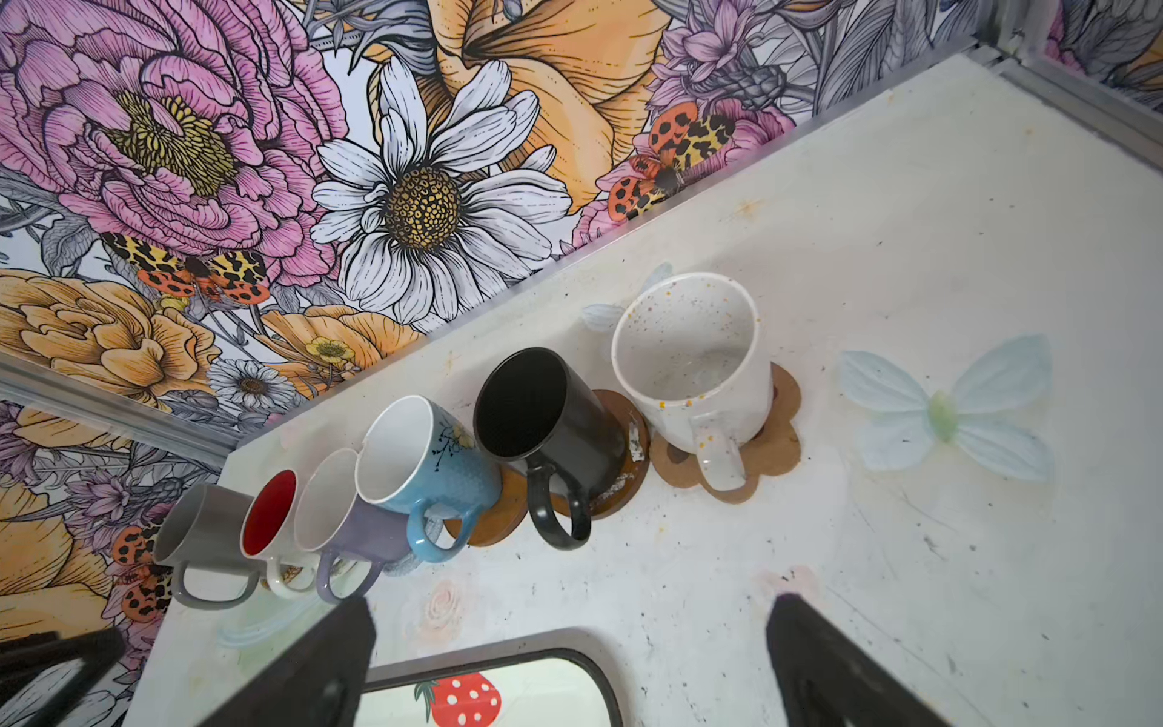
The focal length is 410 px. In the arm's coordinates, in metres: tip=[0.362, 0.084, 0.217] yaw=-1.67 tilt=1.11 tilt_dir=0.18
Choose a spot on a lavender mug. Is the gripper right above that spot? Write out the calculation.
Lavender mug: pixel (341, 526)
Where the gripper would land: (734, 646)
Offset right in the picture ~ -0.262 m
Offset up in the picture ~ 0.079 m
Picture right, in the arm's axes = (cos(yaw), sin(yaw)) = (cos(-1.67), sin(-1.67)) = (-0.099, -0.995)
Picture up, in the arm's axes = (-sin(yaw), cos(yaw)) = (0.995, -0.099)
Move = offset right * picture right + offset up * picture up = -0.262 * (-0.099, -0.995) + 0.079 * (0.995, -0.099) = (0.105, 0.253) m
Goal = tip + move = (0.362, 0.084) + (0.105, 0.253) = (0.467, 0.337) m
Length of the move = sqrt(0.105**2 + 0.253**2) = 0.274 m
Lined up (within 0.02 m)? 0.274 >= 0.02, so no
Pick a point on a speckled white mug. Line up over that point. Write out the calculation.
Speckled white mug: pixel (721, 407)
Where the gripper would land: (734, 646)
Offset right in the picture ~ 0.032 m (measured in the arm's xy plane; from this camera angle, the point appears left of the landing spot)
Offset up in the picture ~ 0.104 m
Picture right, in the arm's axes = (cos(yaw), sin(yaw)) = (cos(-1.67), sin(-1.67)) = (-0.099, -0.995)
Picture up, in the arm's axes = (-sin(yaw), cos(yaw)) = (0.995, -0.099)
Move = offset right * picture right + offset up * picture up = 0.032 * (-0.099, -0.995) + 0.104 * (0.995, -0.099) = (0.100, -0.042) m
Goal = tip + move = (0.362, 0.084) + (0.100, -0.042) = (0.462, 0.042) m
Length of the move = sqrt(0.100**2 + (-0.042)**2) = 0.108 m
Lined up already (within 0.02 m)? 0.108 >= 0.02, so no
